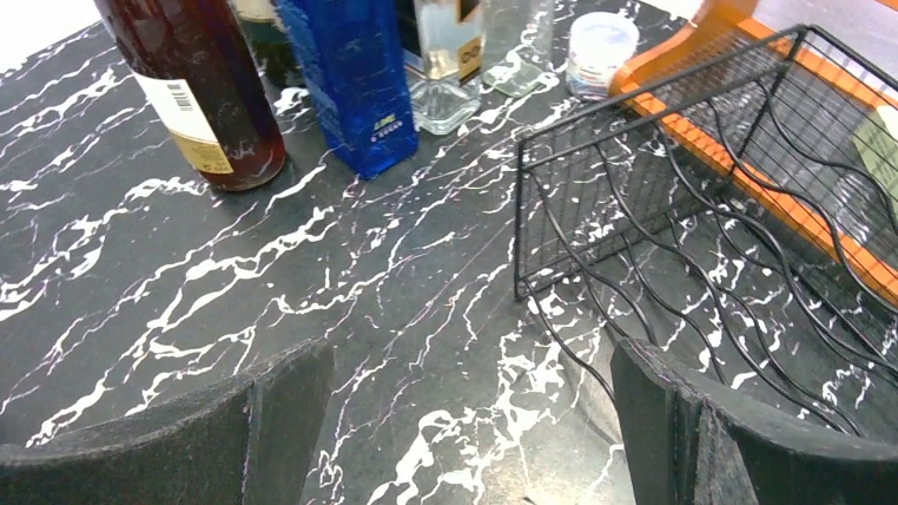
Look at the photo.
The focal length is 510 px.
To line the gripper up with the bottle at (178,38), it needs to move 18.4 centimetres to the left.
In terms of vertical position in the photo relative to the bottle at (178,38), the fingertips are further down.
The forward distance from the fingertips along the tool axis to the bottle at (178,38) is 23.2 centimetres.
